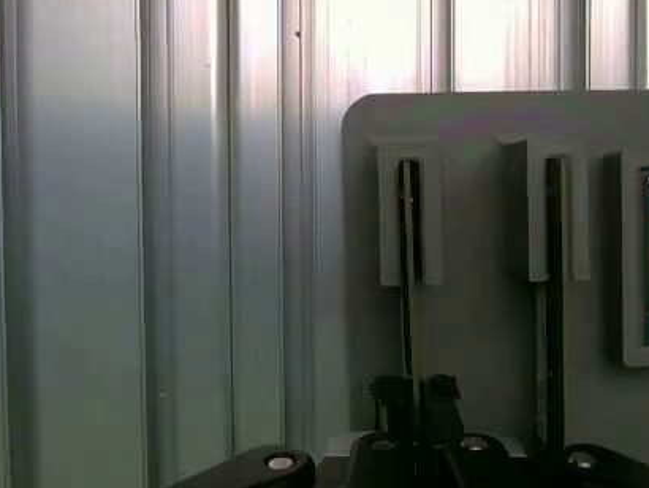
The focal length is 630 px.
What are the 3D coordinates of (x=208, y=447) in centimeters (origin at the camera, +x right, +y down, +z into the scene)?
(-3.3, 5.8, 18.6)

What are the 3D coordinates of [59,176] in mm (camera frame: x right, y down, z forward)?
(-74, -19, 182)

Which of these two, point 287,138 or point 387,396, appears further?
point 287,138

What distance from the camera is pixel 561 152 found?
0.14 metres

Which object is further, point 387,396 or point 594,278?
point 594,278

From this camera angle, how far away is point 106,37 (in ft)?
0.59

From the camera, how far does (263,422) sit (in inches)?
7.27

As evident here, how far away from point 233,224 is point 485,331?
77 mm

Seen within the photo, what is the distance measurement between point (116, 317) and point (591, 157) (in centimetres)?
14.1

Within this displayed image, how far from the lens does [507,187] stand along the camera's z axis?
167 millimetres

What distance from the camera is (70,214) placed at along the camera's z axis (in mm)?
183

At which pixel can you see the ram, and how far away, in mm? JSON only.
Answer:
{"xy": [410, 290], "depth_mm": 150}

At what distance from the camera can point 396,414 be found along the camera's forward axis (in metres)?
0.13

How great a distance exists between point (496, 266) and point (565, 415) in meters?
0.04

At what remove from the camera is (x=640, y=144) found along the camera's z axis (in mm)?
165

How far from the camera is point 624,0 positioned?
169mm

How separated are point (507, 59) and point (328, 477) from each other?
0.12 m

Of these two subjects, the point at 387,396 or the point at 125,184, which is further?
the point at 125,184

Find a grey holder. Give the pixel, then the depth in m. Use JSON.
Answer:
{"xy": [483, 133], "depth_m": 0.168}
